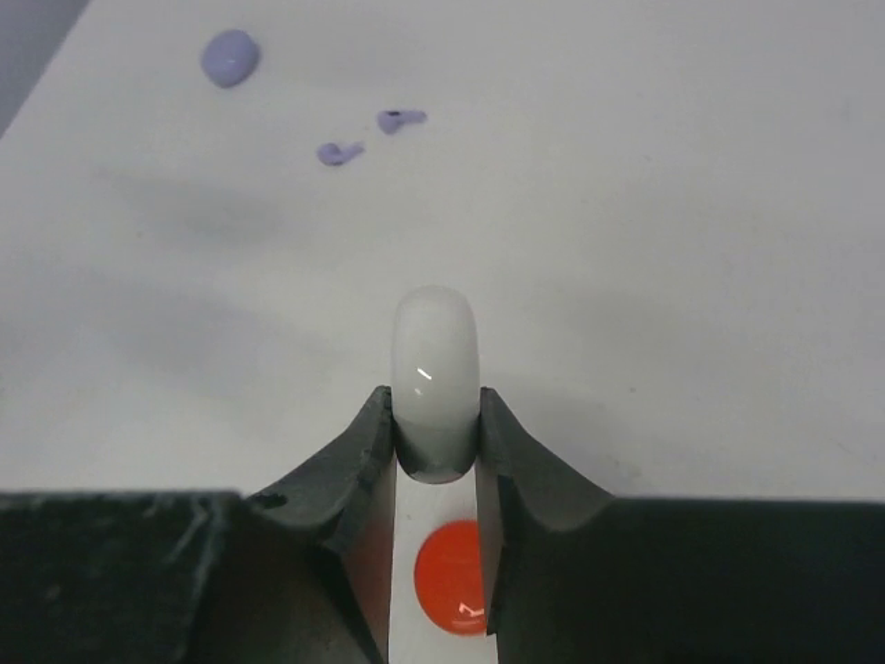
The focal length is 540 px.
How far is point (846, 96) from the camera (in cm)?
27.1
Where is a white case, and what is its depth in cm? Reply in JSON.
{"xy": [436, 353], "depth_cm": 12.4}
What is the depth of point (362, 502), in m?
0.077
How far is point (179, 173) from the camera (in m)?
0.440
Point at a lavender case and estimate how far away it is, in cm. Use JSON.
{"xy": [228, 58], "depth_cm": 44.0}
